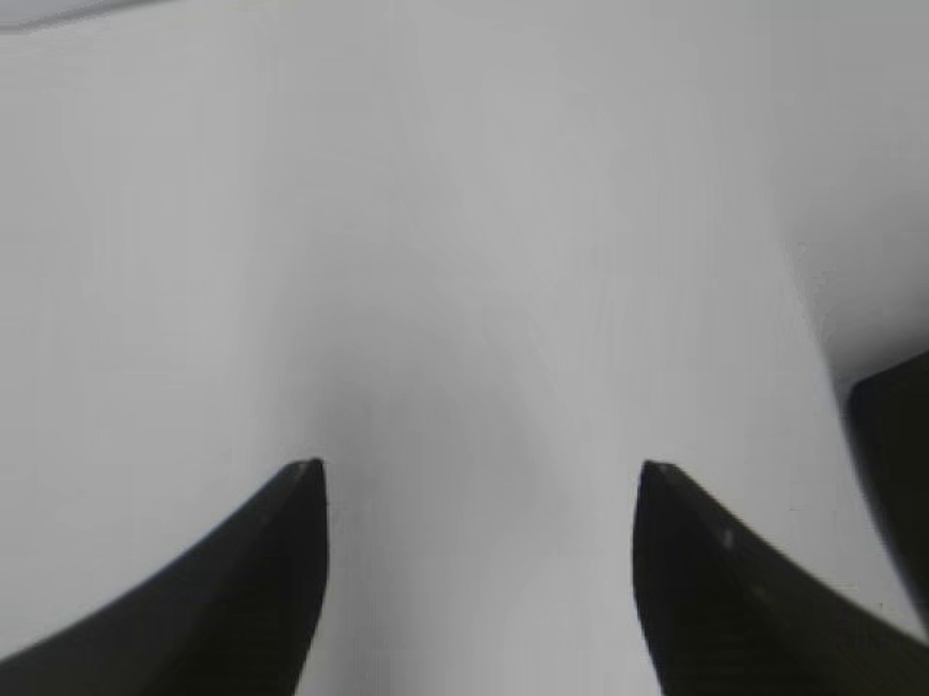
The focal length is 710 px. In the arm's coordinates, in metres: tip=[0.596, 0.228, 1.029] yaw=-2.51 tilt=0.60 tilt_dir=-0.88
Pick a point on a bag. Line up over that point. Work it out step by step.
Bag: at (889, 437)
Spot straight below the gripper: (492, 509)
Error right in the picture ≈ 0.161 m
Error up in the picture ≈ 0.031 m
Picture right, in the arm's axes = (cos(yaw), sin(yaw)) = (cos(-2.51), sin(-2.51)) = (-0.807, -0.590)
Picture up, in the arm's axes = (-sin(yaw), cos(yaw)) = (0.590, -0.807)
Move = error right × picture right + error up × picture up = 0.161 × (-0.807, -0.590) + 0.031 × (0.590, -0.807) = (-0.112, -0.120) m
Target = tip + move = (0.596, 0.228) + (-0.112, -0.120) = (0.484, 0.108) m
Length of the move = √((-0.112)² + (-0.120)²) = 0.164 m
Lined up before the move (within 0.02 m)? 0.164 ≥ 0.02, so no
